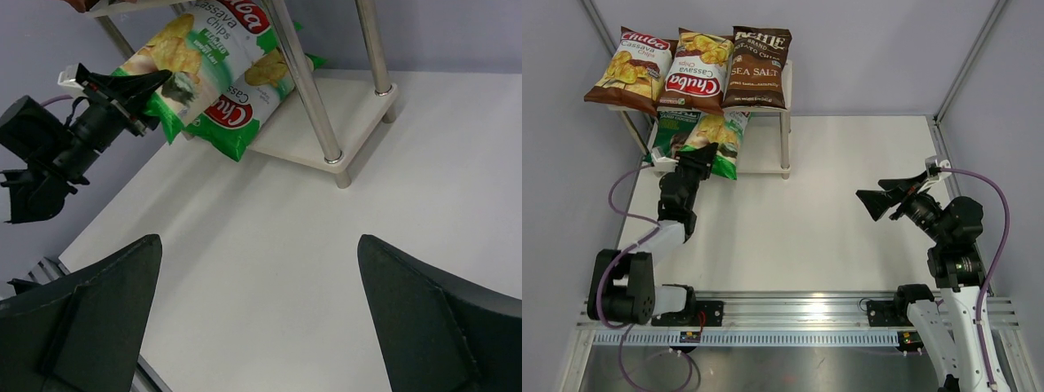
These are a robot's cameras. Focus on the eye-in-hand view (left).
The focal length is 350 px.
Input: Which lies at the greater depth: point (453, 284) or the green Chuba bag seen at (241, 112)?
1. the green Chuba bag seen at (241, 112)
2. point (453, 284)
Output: 1
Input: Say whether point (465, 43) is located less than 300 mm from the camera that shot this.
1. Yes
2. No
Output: 2
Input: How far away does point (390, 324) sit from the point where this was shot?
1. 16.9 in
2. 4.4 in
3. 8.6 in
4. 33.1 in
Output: 2
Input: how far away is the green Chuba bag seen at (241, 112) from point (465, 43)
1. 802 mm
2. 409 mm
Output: 2
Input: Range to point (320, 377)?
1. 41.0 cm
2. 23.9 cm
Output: 1
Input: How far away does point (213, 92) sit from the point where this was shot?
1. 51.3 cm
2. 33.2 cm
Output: 1
